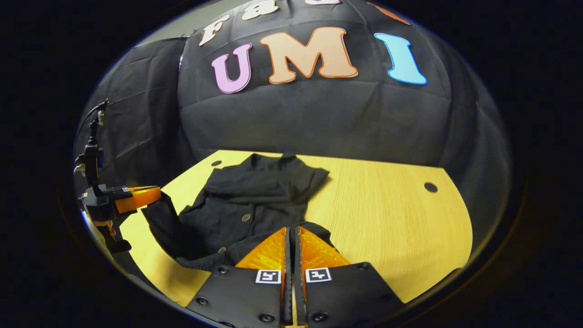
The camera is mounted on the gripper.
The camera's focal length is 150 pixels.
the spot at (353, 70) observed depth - 355 millimetres
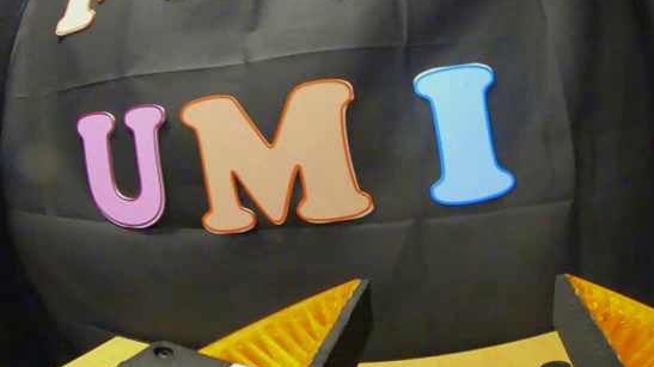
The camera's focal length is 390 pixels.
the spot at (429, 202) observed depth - 773 millimetres
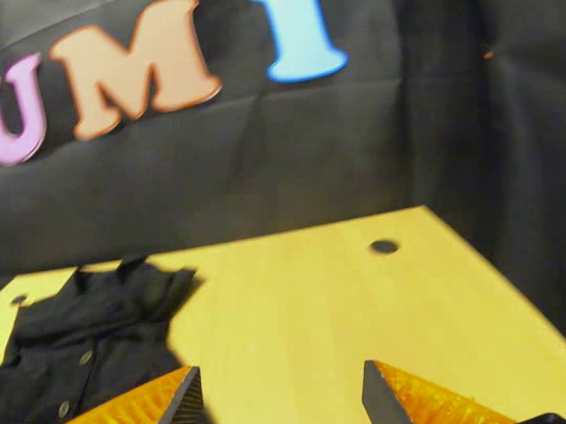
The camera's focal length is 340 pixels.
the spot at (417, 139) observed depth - 761 millimetres
